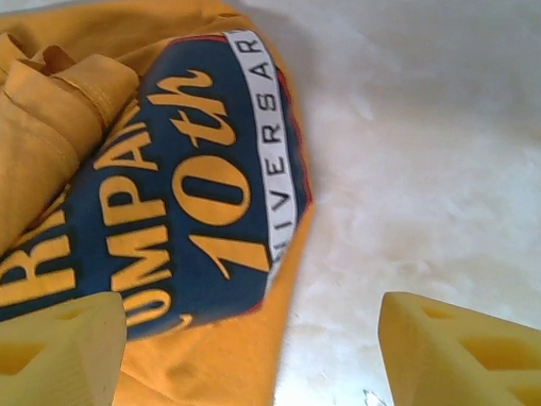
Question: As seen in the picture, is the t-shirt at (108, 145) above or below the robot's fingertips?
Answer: above

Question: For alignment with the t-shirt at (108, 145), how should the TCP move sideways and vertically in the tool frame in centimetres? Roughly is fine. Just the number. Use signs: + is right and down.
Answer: [-5, -1]

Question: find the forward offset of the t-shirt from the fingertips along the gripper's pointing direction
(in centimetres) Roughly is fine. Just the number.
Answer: 7

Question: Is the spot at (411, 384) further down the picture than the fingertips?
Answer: yes

